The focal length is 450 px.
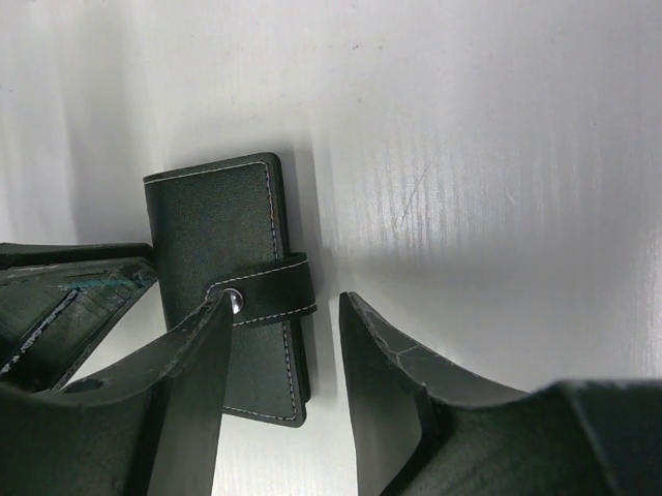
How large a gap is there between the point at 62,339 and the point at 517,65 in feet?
0.679

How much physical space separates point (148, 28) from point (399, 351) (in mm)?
194

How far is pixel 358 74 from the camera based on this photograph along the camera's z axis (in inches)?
6.04

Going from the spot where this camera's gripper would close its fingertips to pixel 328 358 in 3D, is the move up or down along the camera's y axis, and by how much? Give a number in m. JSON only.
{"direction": "down", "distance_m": 0.026}

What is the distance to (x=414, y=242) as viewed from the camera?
152 mm

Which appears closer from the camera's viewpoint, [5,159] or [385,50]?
[385,50]

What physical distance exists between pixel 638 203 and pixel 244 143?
134 mm

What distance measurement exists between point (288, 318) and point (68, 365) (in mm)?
111

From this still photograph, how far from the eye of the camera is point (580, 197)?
0.126 m

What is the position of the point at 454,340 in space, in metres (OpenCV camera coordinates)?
(0.040, 0.030, 0.149)

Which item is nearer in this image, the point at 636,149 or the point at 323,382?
the point at 636,149

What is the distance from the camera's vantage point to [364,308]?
0.125 m

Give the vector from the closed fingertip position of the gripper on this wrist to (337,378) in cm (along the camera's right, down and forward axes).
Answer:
(1.8, 3.4, 2.7)

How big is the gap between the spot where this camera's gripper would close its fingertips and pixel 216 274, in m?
0.047

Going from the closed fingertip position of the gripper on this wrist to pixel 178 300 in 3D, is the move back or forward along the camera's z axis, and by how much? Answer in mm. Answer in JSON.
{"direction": "forward", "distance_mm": 48}

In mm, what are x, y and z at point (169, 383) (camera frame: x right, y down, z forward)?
(-27, 23, 73)

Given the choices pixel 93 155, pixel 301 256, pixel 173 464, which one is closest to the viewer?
pixel 173 464

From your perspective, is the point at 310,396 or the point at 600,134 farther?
the point at 310,396

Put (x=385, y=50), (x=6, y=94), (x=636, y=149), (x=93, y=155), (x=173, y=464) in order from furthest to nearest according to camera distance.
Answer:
(x=6, y=94) → (x=93, y=155) → (x=385, y=50) → (x=636, y=149) → (x=173, y=464)

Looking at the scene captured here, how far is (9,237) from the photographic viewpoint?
1.024 ft

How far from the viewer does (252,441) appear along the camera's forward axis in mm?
206

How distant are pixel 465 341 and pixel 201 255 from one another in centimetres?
10.9

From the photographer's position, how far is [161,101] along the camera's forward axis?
206mm

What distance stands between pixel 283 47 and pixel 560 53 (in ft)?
0.303

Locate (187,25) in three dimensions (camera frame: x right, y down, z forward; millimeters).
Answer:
(-63, -98, 190)

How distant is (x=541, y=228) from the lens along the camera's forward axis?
5.19 inches

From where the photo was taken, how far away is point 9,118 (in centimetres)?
28.7
